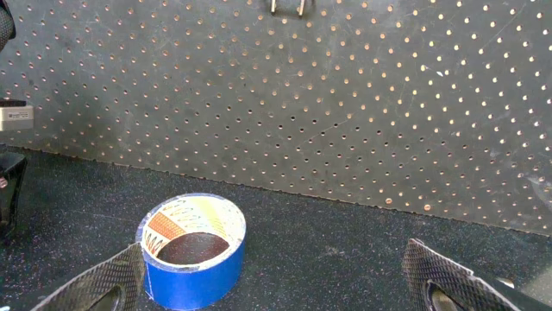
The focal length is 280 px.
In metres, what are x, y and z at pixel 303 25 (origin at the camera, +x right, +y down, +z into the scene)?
(0.029, -0.136, 0.289)

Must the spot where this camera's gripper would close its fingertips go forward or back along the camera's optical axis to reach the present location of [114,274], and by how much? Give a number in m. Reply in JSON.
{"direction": "back", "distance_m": 0.021}

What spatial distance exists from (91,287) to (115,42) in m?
0.327

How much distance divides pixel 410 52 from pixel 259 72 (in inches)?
6.26

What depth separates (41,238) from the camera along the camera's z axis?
0.888 feet

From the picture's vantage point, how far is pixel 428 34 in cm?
28.0

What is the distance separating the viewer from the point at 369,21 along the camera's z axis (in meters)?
0.280

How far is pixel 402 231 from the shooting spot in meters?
0.340

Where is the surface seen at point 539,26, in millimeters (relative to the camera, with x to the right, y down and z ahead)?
(251, -125, 267)

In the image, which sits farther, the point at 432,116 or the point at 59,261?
the point at 432,116

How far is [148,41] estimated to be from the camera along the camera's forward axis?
12.34 inches

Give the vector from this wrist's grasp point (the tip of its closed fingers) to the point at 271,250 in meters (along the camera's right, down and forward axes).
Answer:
(-0.004, 0.065, 0.192)

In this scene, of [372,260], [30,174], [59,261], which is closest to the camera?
[59,261]

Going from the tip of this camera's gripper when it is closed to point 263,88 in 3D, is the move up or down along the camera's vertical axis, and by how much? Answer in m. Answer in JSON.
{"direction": "up", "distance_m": 0.110}

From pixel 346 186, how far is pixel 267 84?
0.162m

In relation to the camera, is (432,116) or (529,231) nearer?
(432,116)

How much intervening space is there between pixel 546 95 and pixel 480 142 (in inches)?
2.83

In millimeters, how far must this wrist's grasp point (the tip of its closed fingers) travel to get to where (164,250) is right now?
214

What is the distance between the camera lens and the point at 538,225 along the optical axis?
1.175 feet

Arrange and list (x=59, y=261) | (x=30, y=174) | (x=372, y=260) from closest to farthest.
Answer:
(x=59, y=261) < (x=372, y=260) < (x=30, y=174)

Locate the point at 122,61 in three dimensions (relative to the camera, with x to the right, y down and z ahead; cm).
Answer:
(-17.8, -11.2, 32.7)

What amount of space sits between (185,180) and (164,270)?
186 mm

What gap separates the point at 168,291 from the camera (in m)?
0.217

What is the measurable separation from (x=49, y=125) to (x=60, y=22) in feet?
0.453

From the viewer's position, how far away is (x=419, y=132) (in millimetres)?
323

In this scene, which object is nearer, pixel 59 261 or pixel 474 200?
pixel 59 261

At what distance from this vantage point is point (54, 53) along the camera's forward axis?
0.332 meters
